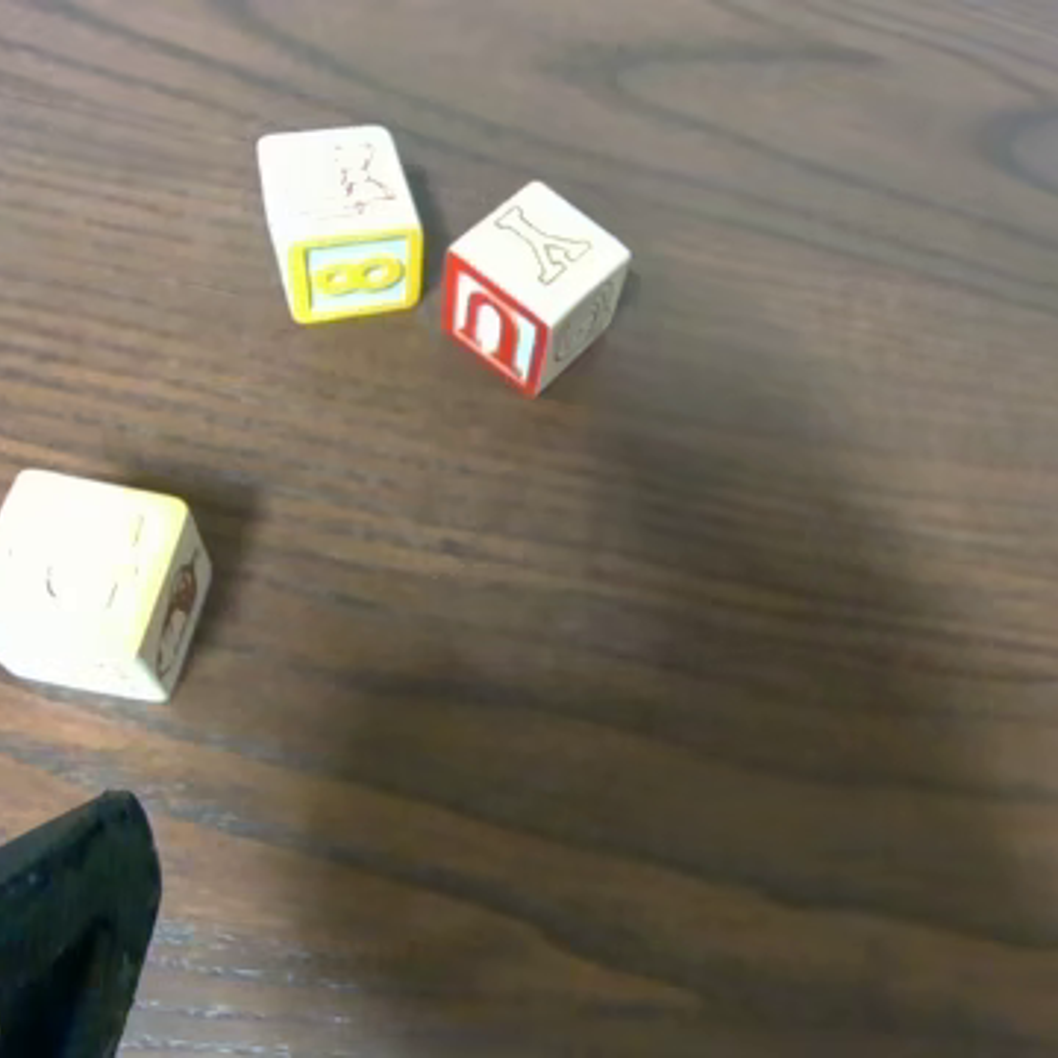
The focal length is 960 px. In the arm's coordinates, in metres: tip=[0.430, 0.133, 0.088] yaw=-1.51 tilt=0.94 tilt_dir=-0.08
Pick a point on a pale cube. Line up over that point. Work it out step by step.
Pale cube: pixel (86, 583)
Going straight down, the gripper lands at: (507, 952)
Error right in the image ~ -0.077 m
Error up in the image ~ 0.051 m
Image right, in the arm's axes = (cos(yaw), sin(yaw)) = (cos(-1.51), sin(-1.51)) = (0.061, -0.998)
Image up, in the arm's axes = (-sin(yaw), cos(yaw)) = (0.998, 0.061)
Move = error right * image right + error up * image up = -0.077 * (0.061, -0.998) + 0.051 * (0.998, 0.061) = (0.046, 0.080) m
Goal = tip + move = (0.430, 0.133) + (0.046, 0.080) = (0.476, 0.213) m
Length of the move = sqrt(0.046**2 + 0.080**2) = 0.092 m
Lined up to begin with (within 0.02 m)? 0.092 >= 0.02, so no
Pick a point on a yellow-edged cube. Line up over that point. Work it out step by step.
Yellow-edged cube: pixel (339, 218)
Going straight down, the gripper lands at: (507, 952)
Error right in the image ~ -0.049 m
Error up in the image ~ 0.139 m
Image right, in the arm's axes = (cos(yaw), sin(yaw)) = (cos(-1.51), sin(-1.51)) = (0.061, -0.998)
Image up, in the arm's axes = (-sin(yaw), cos(yaw)) = (0.998, 0.061)
Move = error right * image right + error up * image up = -0.049 * (0.061, -0.998) + 0.139 * (0.998, 0.061) = (0.136, 0.057) m
Goal = tip + move = (0.430, 0.133) + (0.136, 0.057) = (0.566, 0.190) m
Length of the move = sqrt(0.136**2 + 0.057**2) = 0.147 m
Lined up to begin with (within 0.02 m)? 0.147 >= 0.02, so no
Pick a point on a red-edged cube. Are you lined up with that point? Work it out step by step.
Red-edged cube: pixel (533, 286)
Going straight down, the gripper lands at: (507, 952)
Error right in the image ~ -0.006 m (measured in the arm's xy plane; from this camera angle, the point appears right of the landing spot)
Error up in the image ~ 0.128 m
Image right, in the arm's axes = (cos(yaw), sin(yaw)) = (cos(-1.51), sin(-1.51)) = (0.061, -0.998)
Image up, in the arm's axes = (-sin(yaw), cos(yaw)) = (0.998, 0.061)
Move = error right * image right + error up * image up = -0.006 * (0.061, -0.998) + 0.128 * (0.998, 0.061) = (0.127, 0.014) m
Goal = tip + move = (0.430, 0.133) + (0.127, 0.014) = (0.557, 0.147) m
Length of the move = sqrt(0.127**2 + 0.014**2) = 0.128 m
Lined up (within 0.02 m)? 0.128 >= 0.02, so no
